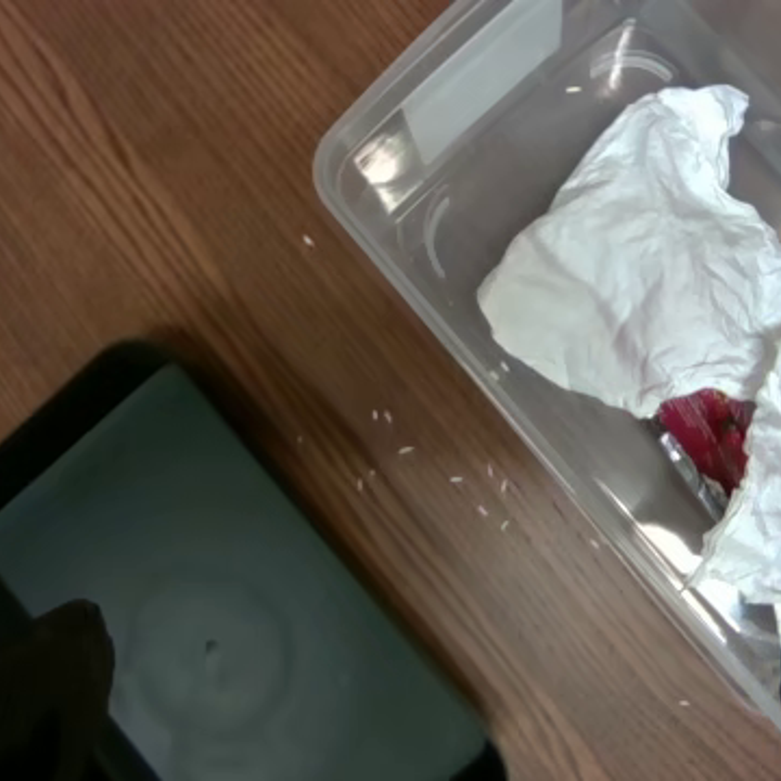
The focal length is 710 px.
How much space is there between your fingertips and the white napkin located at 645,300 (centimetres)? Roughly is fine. About 24 cm
